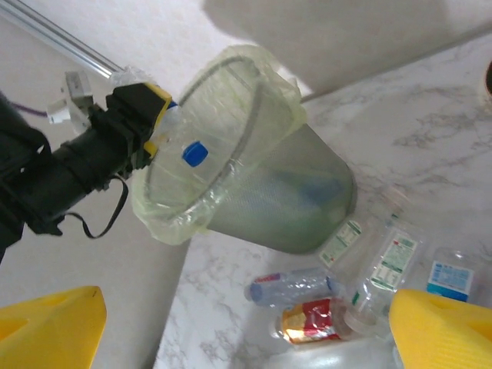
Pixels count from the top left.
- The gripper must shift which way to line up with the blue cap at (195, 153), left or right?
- left
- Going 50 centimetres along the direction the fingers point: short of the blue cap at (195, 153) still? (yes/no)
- no
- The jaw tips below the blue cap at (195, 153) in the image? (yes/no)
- yes
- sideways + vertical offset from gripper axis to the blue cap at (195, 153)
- 6.7 centimetres left, 4.8 centimetres down
